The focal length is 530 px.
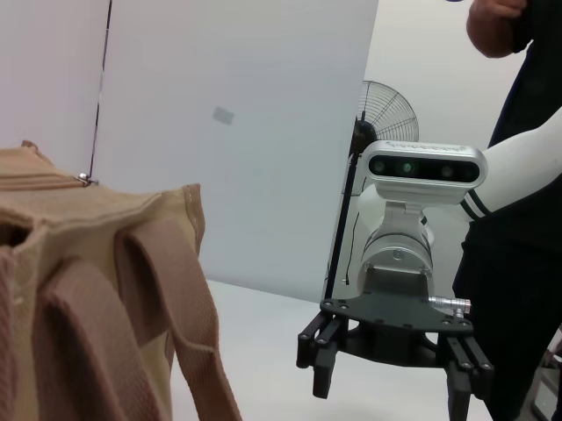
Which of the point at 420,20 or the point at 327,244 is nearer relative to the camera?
the point at 327,244

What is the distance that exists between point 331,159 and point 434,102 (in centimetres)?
166.4

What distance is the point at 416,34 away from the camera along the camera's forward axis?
2316 millimetres

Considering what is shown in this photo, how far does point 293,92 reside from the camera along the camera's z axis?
853mm

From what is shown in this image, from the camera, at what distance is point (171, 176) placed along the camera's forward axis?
0.90 metres

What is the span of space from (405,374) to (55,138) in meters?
0.58

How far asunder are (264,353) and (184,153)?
376 mm

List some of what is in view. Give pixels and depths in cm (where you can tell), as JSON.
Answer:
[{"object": "person", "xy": [518, 220], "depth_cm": 105.3}, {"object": "bag", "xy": [88, 289]}, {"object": "fan", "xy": [386, 114], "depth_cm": 247.5}]

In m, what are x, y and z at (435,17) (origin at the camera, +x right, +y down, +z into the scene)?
(0.679, -0.835, 2.296)

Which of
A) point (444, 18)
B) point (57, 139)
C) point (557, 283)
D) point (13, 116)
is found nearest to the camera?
point (13, 116)

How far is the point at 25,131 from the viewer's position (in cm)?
70.5

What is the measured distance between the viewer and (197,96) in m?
0.87

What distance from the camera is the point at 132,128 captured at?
2.927 ft

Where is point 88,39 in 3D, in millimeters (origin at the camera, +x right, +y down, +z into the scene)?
(-280, -260, 810)

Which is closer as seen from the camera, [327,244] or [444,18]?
[327,244]

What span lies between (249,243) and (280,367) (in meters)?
0.30

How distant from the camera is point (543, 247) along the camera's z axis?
1.02m

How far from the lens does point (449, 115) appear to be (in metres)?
2.37
